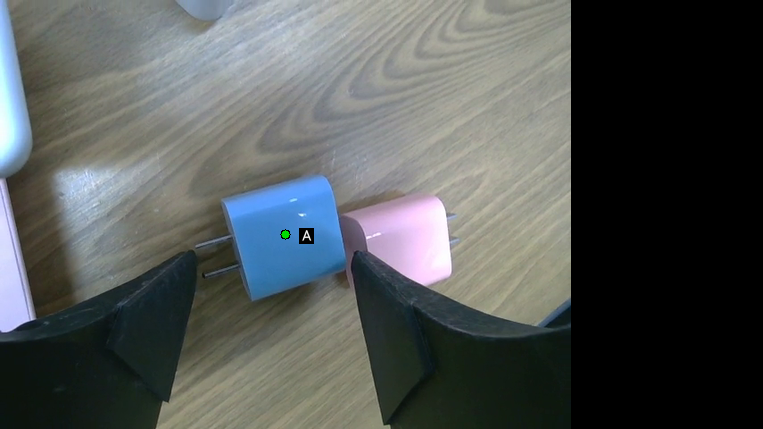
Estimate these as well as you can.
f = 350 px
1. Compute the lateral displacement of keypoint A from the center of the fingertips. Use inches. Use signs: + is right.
0.2
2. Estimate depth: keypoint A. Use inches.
5.2
